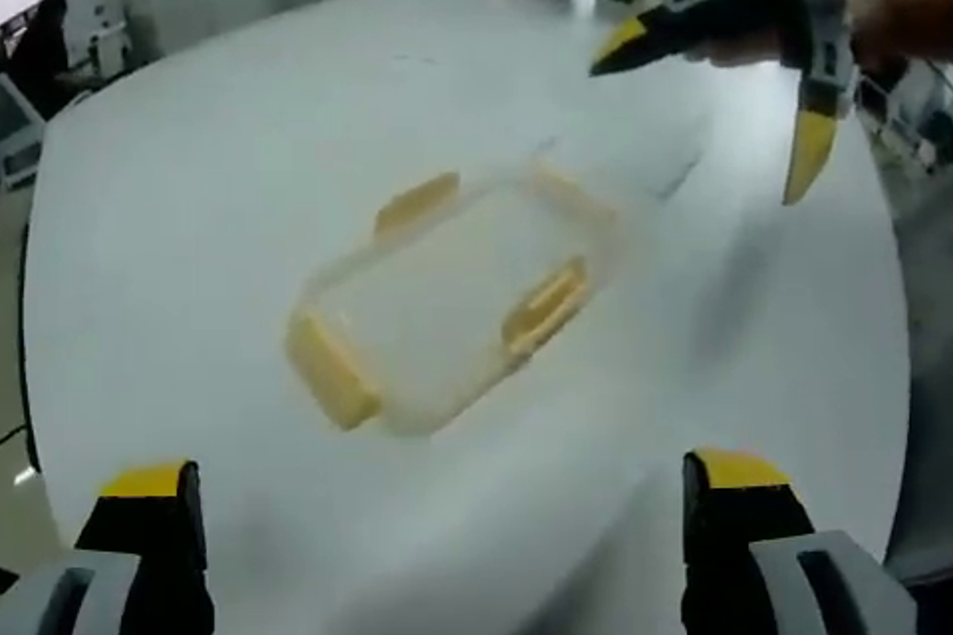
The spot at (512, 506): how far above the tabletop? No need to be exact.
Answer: Approximately 0 cm.
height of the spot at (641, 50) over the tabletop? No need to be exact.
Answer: Approximately 11 cm.
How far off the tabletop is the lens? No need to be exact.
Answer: Approximately 17 cm.
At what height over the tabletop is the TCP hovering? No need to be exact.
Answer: Approximately 5 cm.
